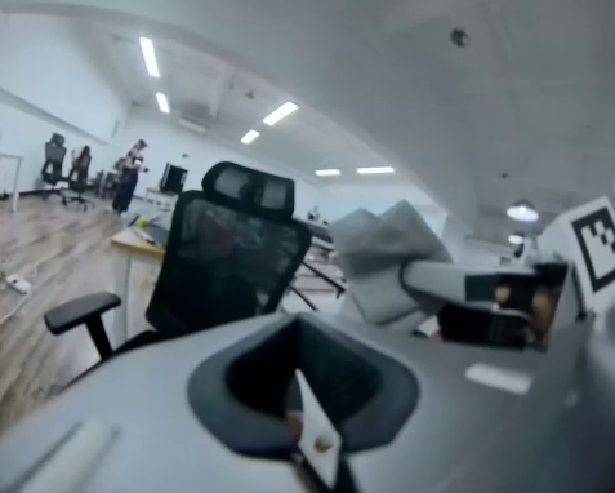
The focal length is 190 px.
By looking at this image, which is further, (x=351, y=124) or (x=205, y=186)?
(x=351, y=124)

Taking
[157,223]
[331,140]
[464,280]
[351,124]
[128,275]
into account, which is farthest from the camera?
[331,140]

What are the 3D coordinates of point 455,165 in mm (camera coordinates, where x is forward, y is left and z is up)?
(2615, -2484, 1245)

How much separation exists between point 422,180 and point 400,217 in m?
3.32

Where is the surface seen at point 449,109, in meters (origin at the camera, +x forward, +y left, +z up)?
(1.741, -1.801, 1.617)

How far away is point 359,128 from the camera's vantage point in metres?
1.86

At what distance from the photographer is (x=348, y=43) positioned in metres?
1.24

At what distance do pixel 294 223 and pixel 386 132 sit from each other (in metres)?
2.06

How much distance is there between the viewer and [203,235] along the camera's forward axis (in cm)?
62.6

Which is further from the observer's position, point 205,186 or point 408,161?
point 408,161

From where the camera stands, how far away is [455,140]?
84.25 inches

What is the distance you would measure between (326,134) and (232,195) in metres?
4.34

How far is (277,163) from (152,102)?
4.24 m

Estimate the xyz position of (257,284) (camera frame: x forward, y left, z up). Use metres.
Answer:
(0.640, 0.167, -0.131)

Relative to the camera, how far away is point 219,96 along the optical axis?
3.31 metres

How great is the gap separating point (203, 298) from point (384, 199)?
5.43 metres

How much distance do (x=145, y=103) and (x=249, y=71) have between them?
17.768 feet

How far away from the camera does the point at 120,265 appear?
549 millimetres

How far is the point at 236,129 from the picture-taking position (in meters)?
4.76

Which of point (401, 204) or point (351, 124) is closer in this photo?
point (401, 204)

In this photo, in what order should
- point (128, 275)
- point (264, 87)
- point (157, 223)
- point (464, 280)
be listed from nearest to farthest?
point (464, 280)
point (128, 275)
point (157, 223)
point (264, 87)

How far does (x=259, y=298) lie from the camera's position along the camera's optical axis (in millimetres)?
637

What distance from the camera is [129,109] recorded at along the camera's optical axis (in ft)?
11.02
